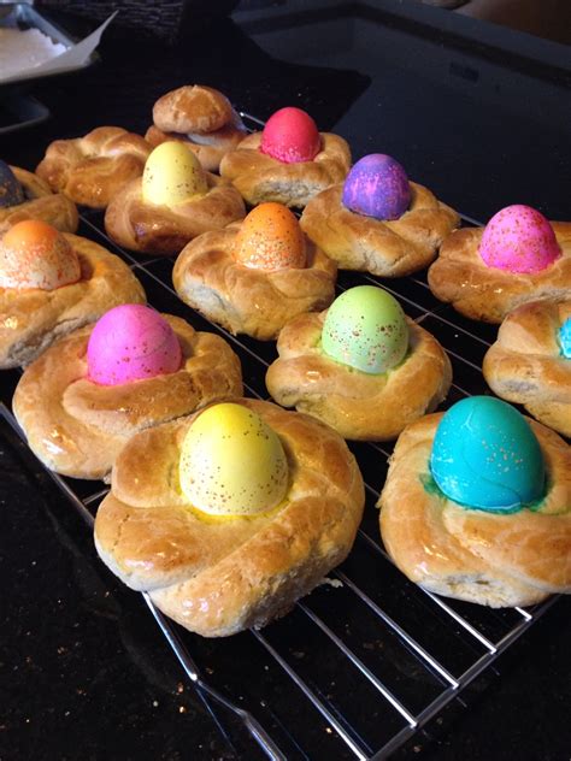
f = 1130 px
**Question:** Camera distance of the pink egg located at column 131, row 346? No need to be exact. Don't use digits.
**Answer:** twenty-one inches

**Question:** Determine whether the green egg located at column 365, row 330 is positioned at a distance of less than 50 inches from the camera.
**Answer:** yes

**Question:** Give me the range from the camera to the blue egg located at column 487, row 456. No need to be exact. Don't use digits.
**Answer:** nineteen inches

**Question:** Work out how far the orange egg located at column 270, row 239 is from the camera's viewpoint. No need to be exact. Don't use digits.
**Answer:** twenty-four inches

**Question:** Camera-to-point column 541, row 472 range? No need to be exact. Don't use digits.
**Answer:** nineteen inches

